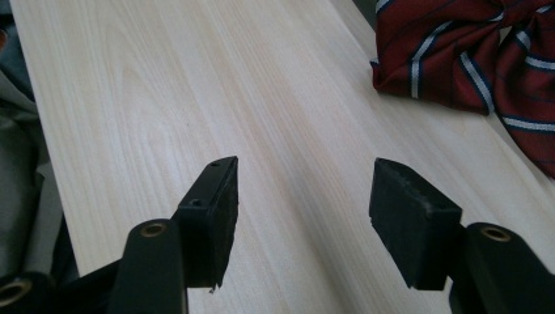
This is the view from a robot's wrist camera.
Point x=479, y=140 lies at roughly 0.16 metres from the camera.
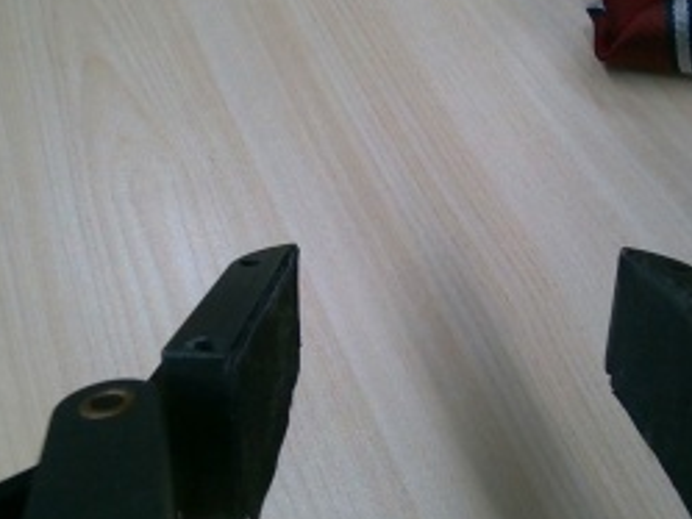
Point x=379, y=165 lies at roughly 0.18 metres from the camera.
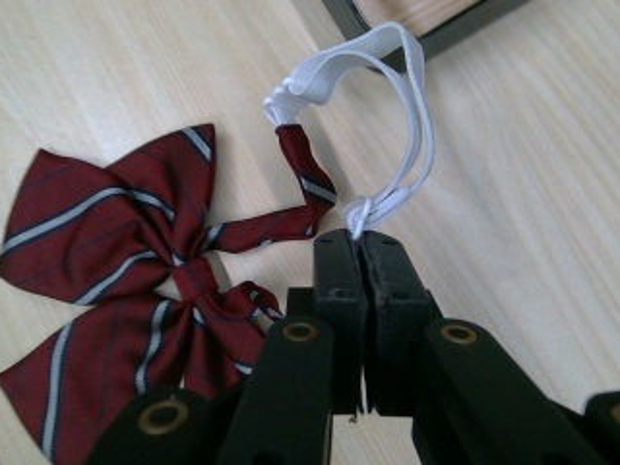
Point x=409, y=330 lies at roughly 0.08 metres from the camera.
